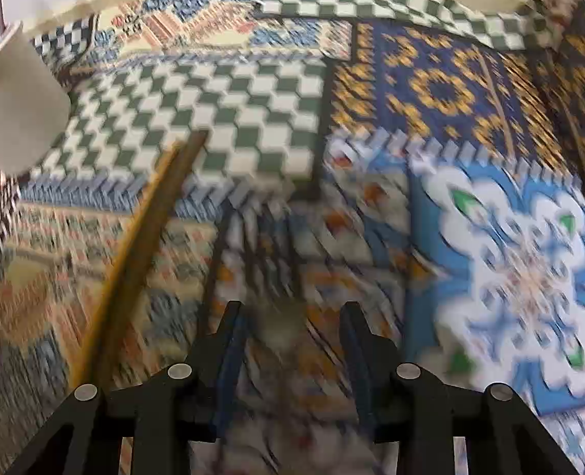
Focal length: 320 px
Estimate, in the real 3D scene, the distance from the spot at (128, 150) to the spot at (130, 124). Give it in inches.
0.8 inches
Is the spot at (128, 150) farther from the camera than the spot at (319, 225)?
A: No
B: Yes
B
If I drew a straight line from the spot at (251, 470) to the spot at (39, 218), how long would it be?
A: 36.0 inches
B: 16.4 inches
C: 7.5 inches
C
